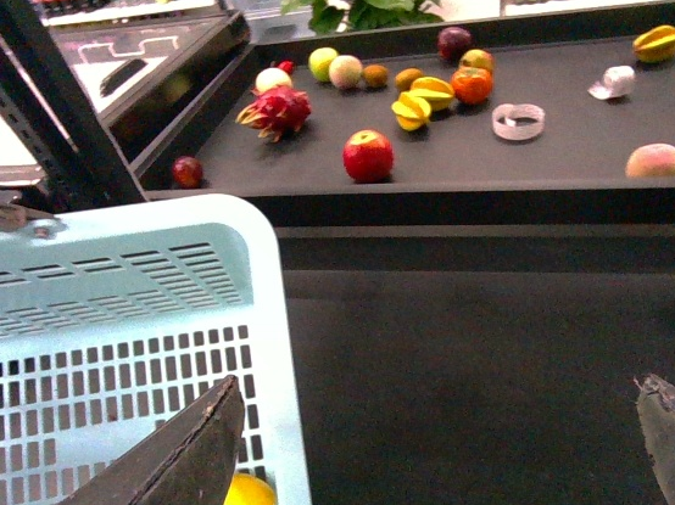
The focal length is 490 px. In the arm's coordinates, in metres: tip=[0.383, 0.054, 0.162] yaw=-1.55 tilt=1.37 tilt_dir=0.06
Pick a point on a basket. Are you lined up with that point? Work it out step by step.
Basket: at (141, 302)
Going straight down, the gripper lands: below the image
Error right in the image ≈ -0.248 m
Error up in the image ≈ 0.227 m
Image right, in the arm's axes = (cos(yaw), sin(yaw)) = (cos(-1.55), sin(-1.55)) = (0.021, -1.000)
Image up, in the arm's axes = (-sin(yaw), cos(yaw)) = (1.000, 0.021)
Move = error right × image right + error up × image up = -0.248 × (0.021, -1.000) + 0.227 × (1.000, 0.021) = (0.222, 0.253) m
Goal = tip + move = (0.383, 0.054) + (0.222, 0.253) = (0.605, 0.307) m
Length of the move = √(0.222² + 0.253²) = 0.337 m
Lined up (within 0.02 m)? 0.337 ≥ 0.02, so no
